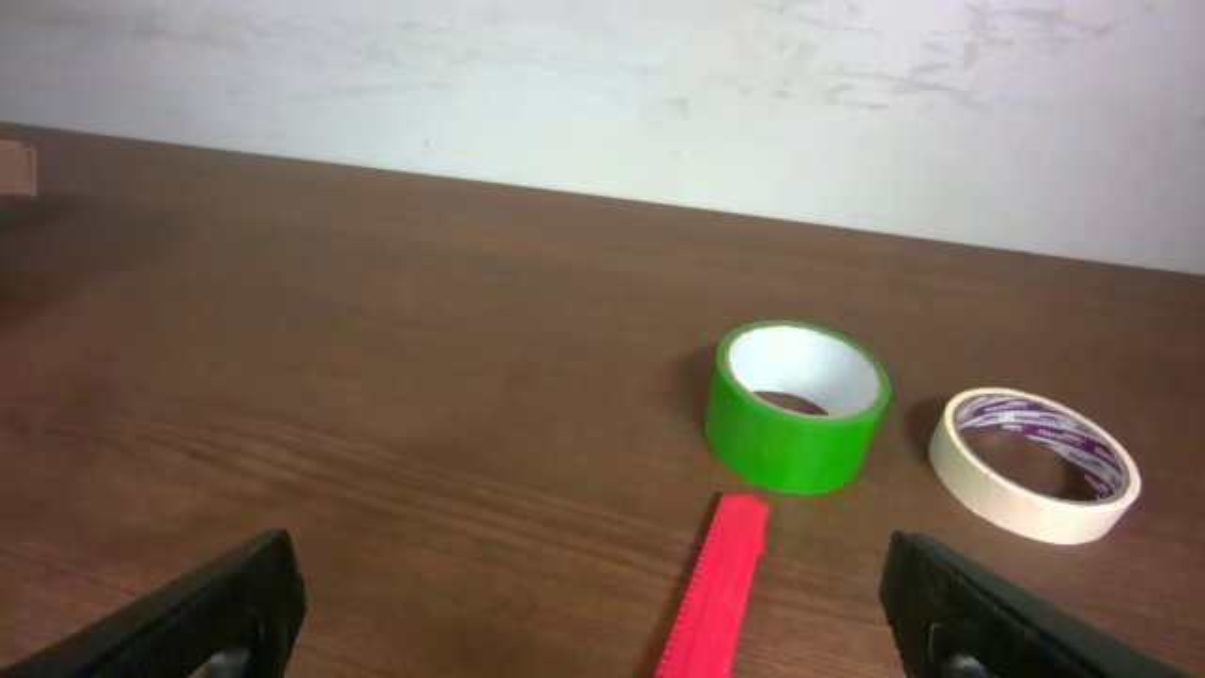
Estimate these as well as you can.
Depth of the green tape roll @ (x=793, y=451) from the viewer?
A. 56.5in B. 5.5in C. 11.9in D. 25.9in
C
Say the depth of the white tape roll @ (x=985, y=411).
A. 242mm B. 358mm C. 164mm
B
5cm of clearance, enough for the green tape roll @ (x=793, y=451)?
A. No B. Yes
A
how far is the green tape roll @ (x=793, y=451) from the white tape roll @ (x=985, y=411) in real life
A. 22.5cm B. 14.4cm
B
